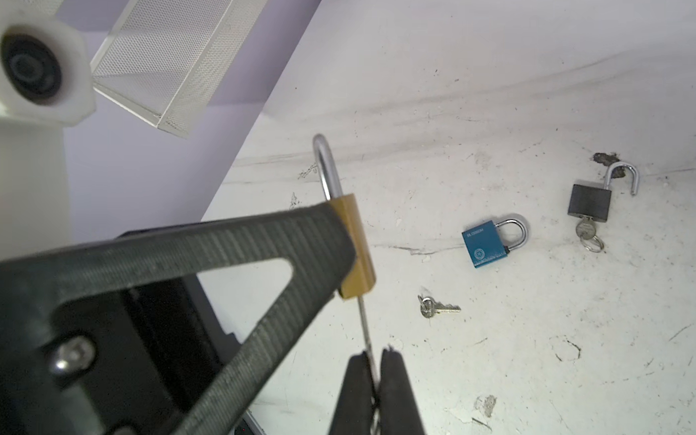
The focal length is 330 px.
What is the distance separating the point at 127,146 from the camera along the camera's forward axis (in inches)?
20.65

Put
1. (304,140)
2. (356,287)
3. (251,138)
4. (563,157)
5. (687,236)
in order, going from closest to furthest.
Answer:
(356,287) < (687,236) < (563,157) < (304,140) < (251,138)

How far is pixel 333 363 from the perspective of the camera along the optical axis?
1.365ft

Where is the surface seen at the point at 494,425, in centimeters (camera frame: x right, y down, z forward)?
(13.5, 17.5, 31.7)

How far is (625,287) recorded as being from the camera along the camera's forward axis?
28.4 centimetres

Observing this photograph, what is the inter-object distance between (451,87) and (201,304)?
396 millimetres

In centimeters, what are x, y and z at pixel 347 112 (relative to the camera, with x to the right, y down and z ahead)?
(0.0, -15.1, 49.9)

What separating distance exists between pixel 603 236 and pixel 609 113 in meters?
0.12

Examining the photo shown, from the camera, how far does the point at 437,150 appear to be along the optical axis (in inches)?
16.03

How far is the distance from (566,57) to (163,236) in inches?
17.02

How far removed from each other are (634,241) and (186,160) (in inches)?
24.70

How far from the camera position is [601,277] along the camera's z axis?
29.5 centimetres

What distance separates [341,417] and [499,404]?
1.006 ft

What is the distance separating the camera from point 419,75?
1.462 feet

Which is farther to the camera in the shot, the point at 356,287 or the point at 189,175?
the point at 189,175

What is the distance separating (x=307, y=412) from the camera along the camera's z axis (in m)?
0.42

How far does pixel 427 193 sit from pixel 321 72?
0.29m

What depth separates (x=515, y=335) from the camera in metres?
0.32

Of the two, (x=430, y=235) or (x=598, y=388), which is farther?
(x=430, y=235)

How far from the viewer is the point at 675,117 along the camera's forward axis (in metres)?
0.29

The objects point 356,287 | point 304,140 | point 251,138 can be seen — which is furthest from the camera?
point 251,138

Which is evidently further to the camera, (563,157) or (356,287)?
(563,157)

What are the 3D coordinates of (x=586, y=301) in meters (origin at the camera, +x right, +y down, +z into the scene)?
(0.217, 0.070, 0.298)
